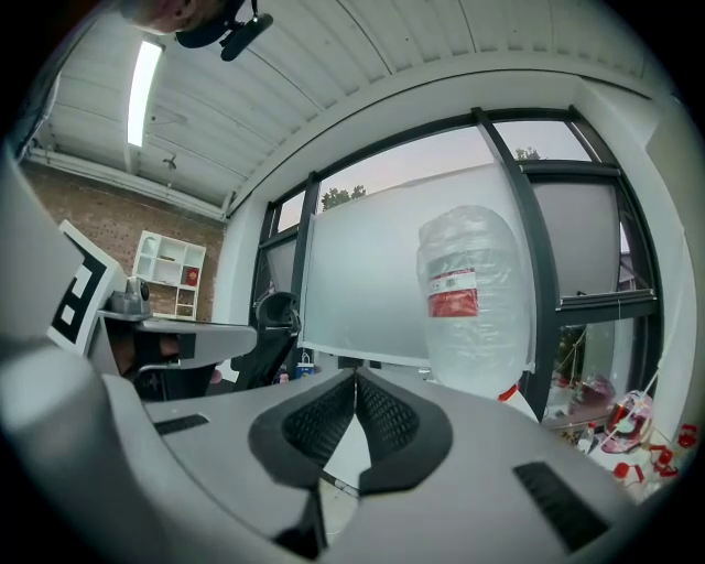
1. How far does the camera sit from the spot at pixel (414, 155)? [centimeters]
106.0cm
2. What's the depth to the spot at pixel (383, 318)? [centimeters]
100.1cm
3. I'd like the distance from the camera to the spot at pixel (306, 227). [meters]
1.548m
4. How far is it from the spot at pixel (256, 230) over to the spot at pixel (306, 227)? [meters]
0.983m
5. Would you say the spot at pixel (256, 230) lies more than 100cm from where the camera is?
yes
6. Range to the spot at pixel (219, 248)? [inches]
92.1in
